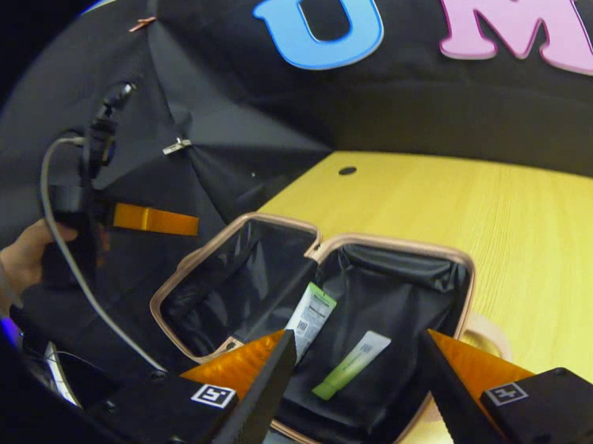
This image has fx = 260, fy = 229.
Query: From this vantage point, how far off is the spot at column 454, row 268?
Result: It's about 10.6 inches away.
Query: Compare the depth of the spot at column 505, row 375 and the spot at column 139, row 191; which is closer to the camera?
Result: The spot at column 505, row 375 sits closer.
Query: Is it more than 10 inches from the camera to the spot at column 346, row 135? Reply YES or NO.
Result: YES
Query: What's the distance to the spot at column 159, row 273 from the camera position?
Result: I'd estimate 35.3 inches.
Query: I want to know how far the spot at column 464, row 51 is from the camera.
Result: It's roughly 11.5 inches from the lens.
Query: What depth does the camera see the spot at column 530, row 229 at?
Result: The spot at column 530, row 229 sits about 12.5 inches away.
Query: Distance between the spot at column 454, row 268 and the spot at column 464, row 51 please
Result: Around 18.3 inches, point to point.
